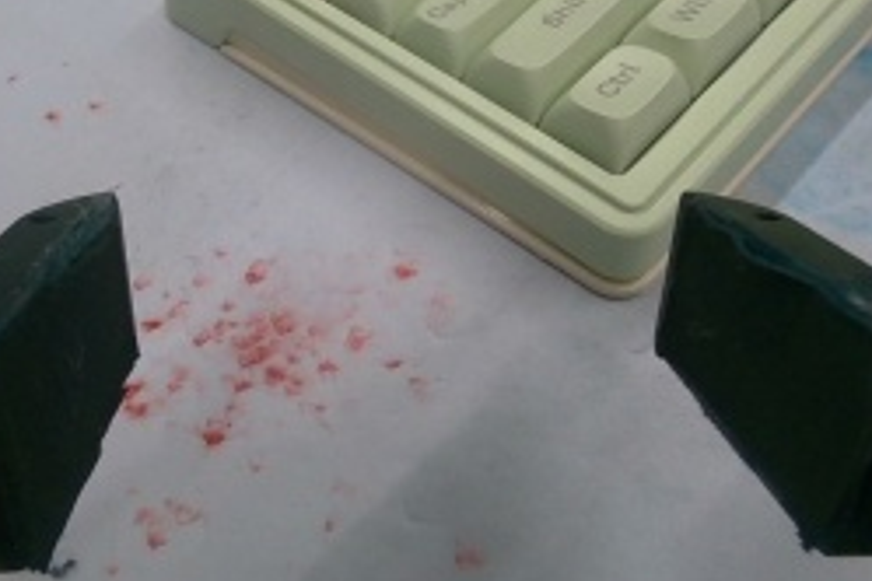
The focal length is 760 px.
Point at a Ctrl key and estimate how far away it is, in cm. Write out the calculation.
Pixel: (628, 99)
Edges: (578, 149), (664, 57)
Span in the image = sqrt((664 - 578)^2 + (149 - 57)^2) = 126 px
Physical span: about 2.2 cm
Depth = focal length * physical span / span in the image = 760 * 2.2 / 126 = 13.3 cm
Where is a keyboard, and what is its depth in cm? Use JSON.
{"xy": [572, 33], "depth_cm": 14.2}
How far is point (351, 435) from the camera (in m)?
0.14
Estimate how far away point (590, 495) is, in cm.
12.8
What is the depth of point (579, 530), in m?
0.13
